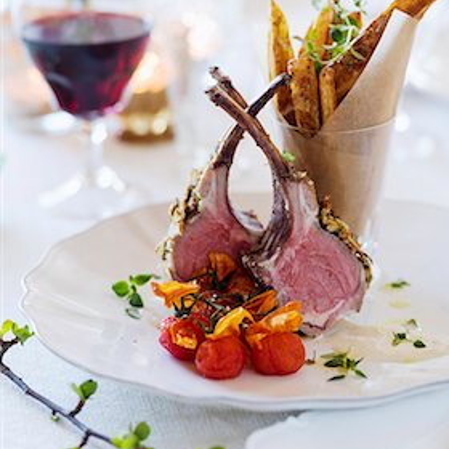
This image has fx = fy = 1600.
(1) How far would I have to move to get from the lamb rib bone seen at [303, 241] to the french fry seen at [377, 29] in a straight line in millimetres?
Solution: 126
(2) Judging by depth only, is the wine glass seen at [87, 76] nearer to the viewer than the lamb rib bone seen at [303, 241]? Reply YES or NO.
Solution: NO
(3) Could you figure out which of the point at [409, 430] and the microgreen garnish seen at [337, 32] is farther away?
Solution: microgreen garnish seen at [337, 32]
(4) From where this photo was taken, how far away is the paper cone seen at [358, 132] in millimetres?
Solution: 907
(5) What's the z-distance of the french fry seen at [377, 29] from the camera in millimetres?
Solution: 890
(6) Say the depth of the point at [294, 384]. In millimetres, please.
Solution: 821
(7) depth of the point at [310, 236]
In millimetres, please.
Solution: 867
